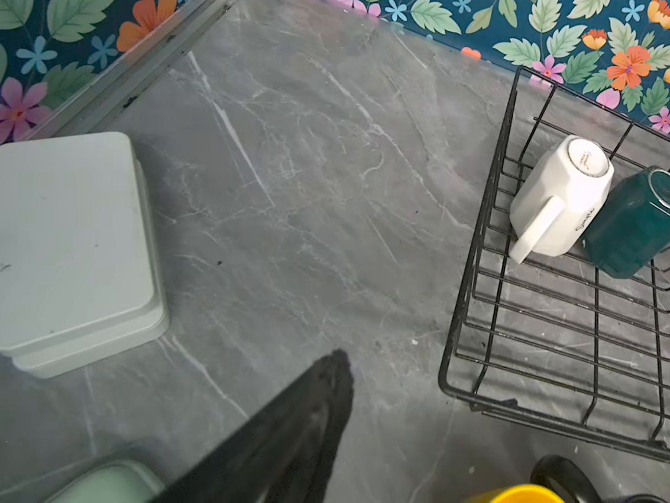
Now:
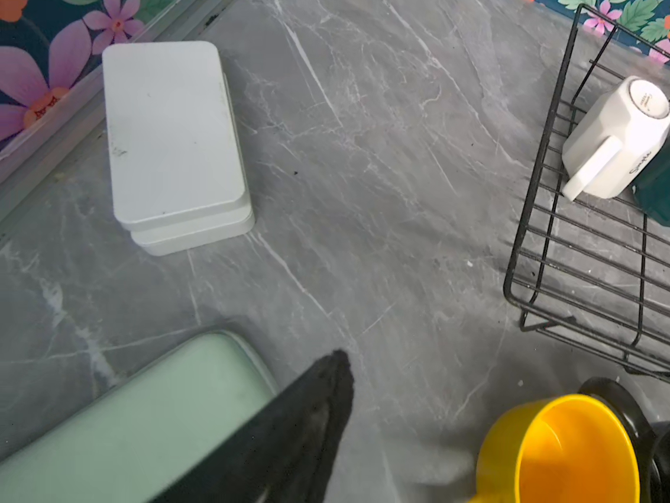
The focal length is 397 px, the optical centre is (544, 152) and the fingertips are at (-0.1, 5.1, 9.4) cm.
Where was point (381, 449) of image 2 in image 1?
out of view
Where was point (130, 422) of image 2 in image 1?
out of view
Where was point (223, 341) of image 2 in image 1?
[120, 475]
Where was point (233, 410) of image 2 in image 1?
out of view
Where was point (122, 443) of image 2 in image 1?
out of view
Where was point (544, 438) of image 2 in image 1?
out of view
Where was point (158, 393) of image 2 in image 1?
out of view
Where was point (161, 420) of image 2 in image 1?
out of view
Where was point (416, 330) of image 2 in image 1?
[354, 425]
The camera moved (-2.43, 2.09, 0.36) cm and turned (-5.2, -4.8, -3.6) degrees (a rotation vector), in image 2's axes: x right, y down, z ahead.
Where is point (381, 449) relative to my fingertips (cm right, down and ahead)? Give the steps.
Same point in image 1: out of view, so can't triangulate
Estimated depth ≈ 27.9 cm
Right of the camera ≈ -11.4 cm
Down from the camera ≈ 19.5 cm
From the fingertips = (right, down, depth) - fingertips = (-11.4, 19.5, 27.9) - (-0.1, 5.1, 9.4) = (-11.3, 14.4, 18.5) cm
Would closing now pinch that exact spot? no
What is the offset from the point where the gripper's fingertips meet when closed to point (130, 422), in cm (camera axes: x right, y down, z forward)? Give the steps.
Same point in image 1: out of view, so can't triangulate
Estimated depth ≈ 21.0 cm
Right of the camera ≈ -22.0 cm
Down from the camera ≈ 13.5 cm
From the fingertips = (right, down, depth) - fingertips = (-22.0, 13.5, 21.0) - (-0.1, 5.1, 9.4) = (-21.9, 8.4, 11.6) cm
Would closing now pinch that exact spot? no
